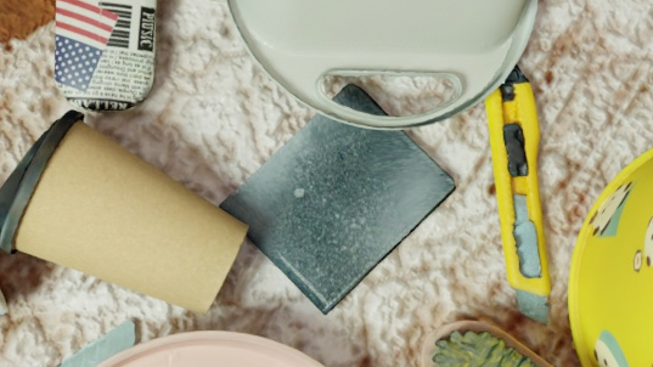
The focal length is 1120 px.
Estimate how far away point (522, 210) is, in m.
0.697
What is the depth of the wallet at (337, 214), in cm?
69.9
